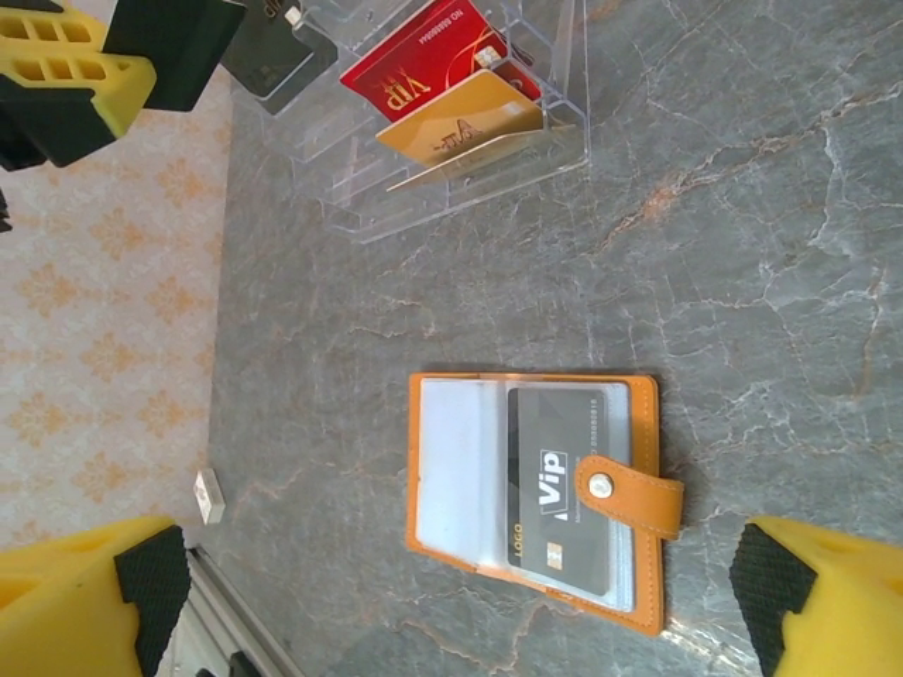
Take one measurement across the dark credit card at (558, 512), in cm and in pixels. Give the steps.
Real size ≈ 8.6 cm
Opposite edges: (558, 388), (558, 580)
Size in the image = 580 − 388 = 192 px
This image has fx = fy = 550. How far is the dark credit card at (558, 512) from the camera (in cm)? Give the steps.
Distance from the camera = focal length × real size / size in the image = 550 × 8.6 / 192 = 24.6 cm
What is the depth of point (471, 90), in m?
0.245
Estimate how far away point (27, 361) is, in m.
0.567
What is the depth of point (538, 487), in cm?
25.7
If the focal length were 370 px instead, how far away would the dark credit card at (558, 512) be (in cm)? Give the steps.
Distance from the camera = focal length × real size / size in the image = 370 × 8.6 / 192 = 16.6 cm
